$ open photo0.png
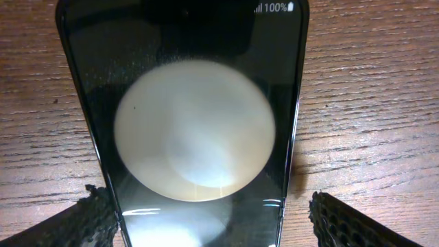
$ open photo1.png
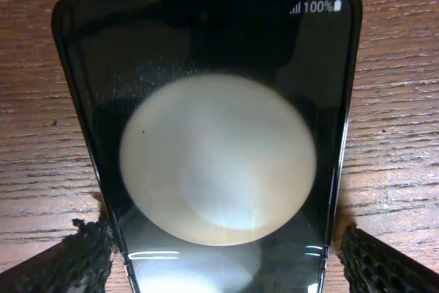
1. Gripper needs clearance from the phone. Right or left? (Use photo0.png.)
Right.
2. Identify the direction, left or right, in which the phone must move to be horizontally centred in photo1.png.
Right.
